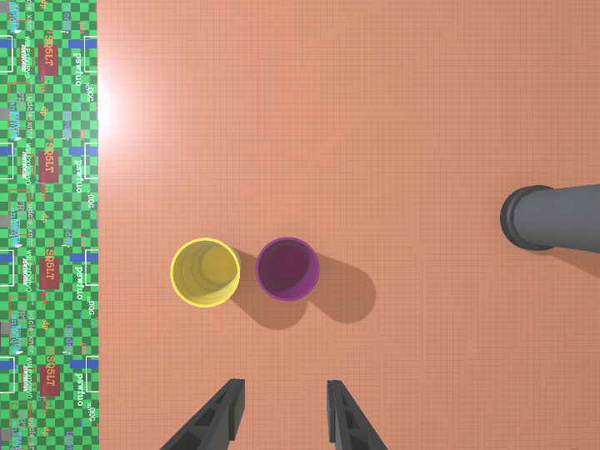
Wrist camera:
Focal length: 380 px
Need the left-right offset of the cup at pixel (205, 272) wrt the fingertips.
left 13.3 cm
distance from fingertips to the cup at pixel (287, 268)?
36.4 cm
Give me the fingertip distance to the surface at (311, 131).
42.1 cm
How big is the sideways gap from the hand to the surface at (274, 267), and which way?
left 3.8 cm
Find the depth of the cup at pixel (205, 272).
53.0 cm
